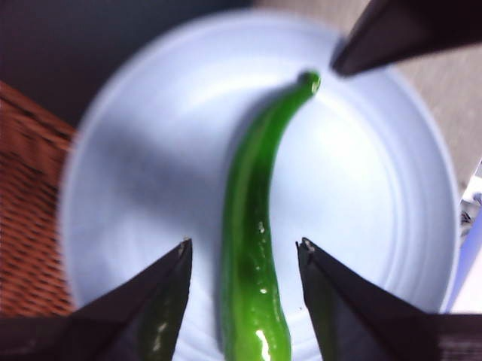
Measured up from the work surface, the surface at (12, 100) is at 0.05 metres.
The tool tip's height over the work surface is 0.13 metres.
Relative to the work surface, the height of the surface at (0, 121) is 0.04 metres.
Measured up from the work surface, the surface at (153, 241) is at 0.04 metres.
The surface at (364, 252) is 0.04 metres above the work surface.
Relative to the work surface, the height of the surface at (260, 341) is 0.06 metres.
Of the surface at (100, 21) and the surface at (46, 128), the surface at (100, 21) is lower.
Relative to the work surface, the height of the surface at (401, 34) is 0.16 metres.
